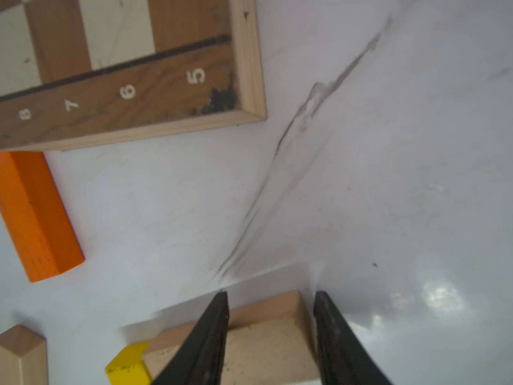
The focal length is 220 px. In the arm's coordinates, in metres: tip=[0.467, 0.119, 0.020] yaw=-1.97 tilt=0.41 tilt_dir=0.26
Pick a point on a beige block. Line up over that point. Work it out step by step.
Beige block: at (262, 347)
Spot straight below the gripper: (270, 307)
Gap right in the picture ≈ 0.000 m
Gap up in the picture ≈ -0.010 m
Picture right, in the arm's axes = (cos(yaw), sin(yaw)) = (cos(-1.97), sin(-1.97)) = (-0.389, -0.921)
Picture up, in the arm's axes = (-sin(yaw), cos(yaw)) = (0.921, -0.389)
Move = gap right × picture right + gap up × picture up = 0.000 × (-0.389, -0.921) + (-0.010) × (0.921, -0.389) = (-0.009, 0.004) m
Goal = tip + move = (0.467, 0.119) + (-0.009, 0.004) = (0.458, 0.123) m
Length of the move = √((-0.009)² + 0.004²) = 0.010 m
Already lined up (within 0.02 m)? 0.010 < 0.02, so yes
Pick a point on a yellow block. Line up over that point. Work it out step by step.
Yellow block: at (129, 366)
Spot straight below the gripper: (270, 307)
Gap right in the picture ≈ -0.073 m
Gap up in the picture ≈ -0.041 m
Picture right, in the arm's axes = (cos(yaw), sin(yaw)) = (cos(-1.97), sin(-1.97)) = (-0.389, -0.921)
Picture up, in the arm's axes = (-sin(yaw), cos(yaw)) = (0.921, -0.389)
Move = gap right × picture right + gap up × picture up = -0.073 × (-0.389, -0.921) + (-0.041) × (0.921, -0.389) = (-0.009, 0.083) m
Goal = tip + move = (0.467, 0.119) + (-0.009, 0.083) = (0.458, 0.202) m
Length of the move = √((-0.009)² + 0.083²) = 0.083 m
Already lined up (within 0.02 m)? 0.083 ≥ 0.02, so no
